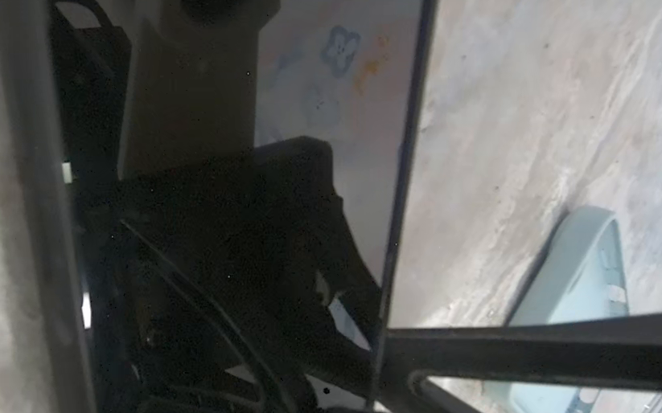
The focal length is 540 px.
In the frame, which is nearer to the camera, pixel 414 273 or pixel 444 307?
pixel 414 273

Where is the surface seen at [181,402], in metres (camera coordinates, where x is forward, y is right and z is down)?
(0.085, -0.024, 0.030)

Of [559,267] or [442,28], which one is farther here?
[559,267]

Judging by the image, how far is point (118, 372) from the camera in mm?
74

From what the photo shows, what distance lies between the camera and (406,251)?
0.147 m

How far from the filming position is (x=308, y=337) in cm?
10.9

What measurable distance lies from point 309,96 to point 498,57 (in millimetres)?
76

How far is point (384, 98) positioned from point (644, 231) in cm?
27.3

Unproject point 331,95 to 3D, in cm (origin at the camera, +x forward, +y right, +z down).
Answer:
(10.0, -0.1, -1.8)

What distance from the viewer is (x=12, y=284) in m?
0.062

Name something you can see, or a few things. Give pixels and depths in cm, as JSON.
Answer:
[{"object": "glossy phone", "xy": [226, 271], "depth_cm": 8.8}]

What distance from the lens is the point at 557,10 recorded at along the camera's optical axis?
177 mm

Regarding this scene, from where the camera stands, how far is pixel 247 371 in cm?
9.6

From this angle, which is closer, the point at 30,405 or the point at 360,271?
the point at 30,405

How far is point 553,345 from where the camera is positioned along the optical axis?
124 mm

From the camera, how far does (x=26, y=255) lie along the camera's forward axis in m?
0.063

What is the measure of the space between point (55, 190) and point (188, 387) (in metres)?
0.040
